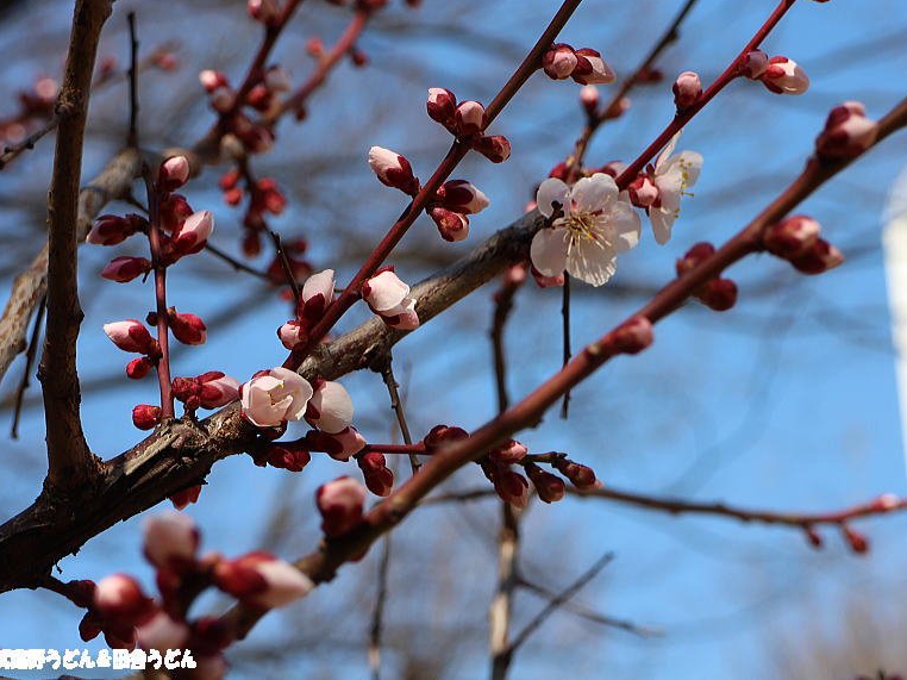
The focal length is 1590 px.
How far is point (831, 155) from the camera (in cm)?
25.5
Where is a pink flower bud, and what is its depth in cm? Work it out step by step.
Location: (262, 580)
Endpoints: (214, 573), (312, 587)
Span in the image = sqrt((312 - 214)^2 + (587 - 573)^2) = 99 px
Physical span ≈ 1.5 cm
Distance = focal length * physical span / span in the image = 1590 * 1.5 / 99 = 24.1 cm
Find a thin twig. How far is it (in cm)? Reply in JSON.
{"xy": [646, 63], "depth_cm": 42.9}
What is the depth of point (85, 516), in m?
0.31
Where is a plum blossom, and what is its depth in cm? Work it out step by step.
Location: (583, 229)
Endpoints: (557, 274), (606, 174)
Span in the image = sqrt((606 - 557)^2 + (274 - 174)^2) = 111 px
Physical span ≈ 2.3 cm
Distance = focal length * physical span / span in the image = 1590 * 2.3 / 111 = 32.9 cm
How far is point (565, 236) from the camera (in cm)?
32.1
